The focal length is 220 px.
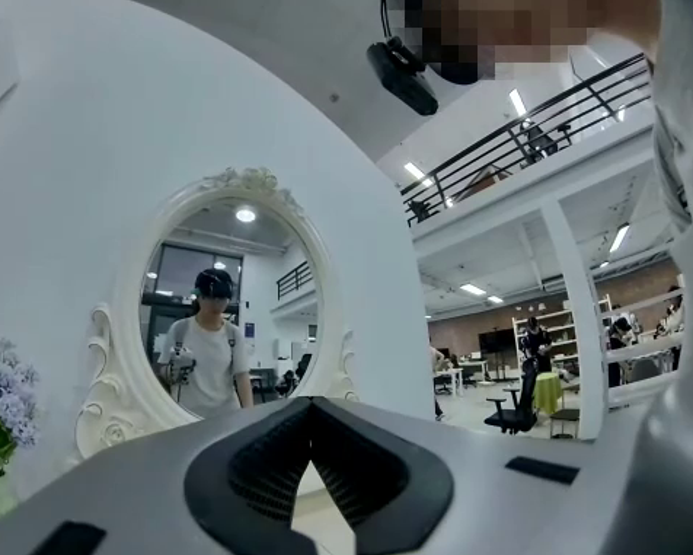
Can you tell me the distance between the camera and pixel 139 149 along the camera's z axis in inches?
13.86

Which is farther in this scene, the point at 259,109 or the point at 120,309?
the point at 259,109

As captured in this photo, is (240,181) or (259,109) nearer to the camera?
(240,181)

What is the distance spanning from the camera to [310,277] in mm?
657

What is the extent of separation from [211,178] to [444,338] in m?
8.081

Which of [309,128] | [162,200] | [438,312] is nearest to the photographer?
[162,200]

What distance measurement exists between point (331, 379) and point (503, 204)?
333.7 cm

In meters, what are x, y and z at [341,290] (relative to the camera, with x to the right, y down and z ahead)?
(-0.015, 0.040, 0.669)

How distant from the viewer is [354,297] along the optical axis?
71.1 centimetres

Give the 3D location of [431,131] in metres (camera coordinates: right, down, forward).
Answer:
(1.693, -2.753, 3.751)

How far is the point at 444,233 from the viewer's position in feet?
11.299

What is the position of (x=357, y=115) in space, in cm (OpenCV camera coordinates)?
(29.9, -307.2, 370.9)

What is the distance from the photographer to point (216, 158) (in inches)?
19.60

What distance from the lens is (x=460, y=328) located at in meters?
7.233

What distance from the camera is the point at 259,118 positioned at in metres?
0.666

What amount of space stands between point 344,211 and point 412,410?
82.9cm

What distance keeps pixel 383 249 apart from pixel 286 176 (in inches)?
20.30

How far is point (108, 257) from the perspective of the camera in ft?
0.909

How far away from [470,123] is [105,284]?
16.869ft

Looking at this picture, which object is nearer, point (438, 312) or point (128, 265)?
point (128, 265)

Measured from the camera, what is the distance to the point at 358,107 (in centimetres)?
356.2

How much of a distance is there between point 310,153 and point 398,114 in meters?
3.979

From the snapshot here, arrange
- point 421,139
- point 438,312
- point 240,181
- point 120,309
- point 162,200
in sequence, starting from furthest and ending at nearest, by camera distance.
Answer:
point 438,312 → point 421,139 → point 240,181 → point 162,200 → point 120,309
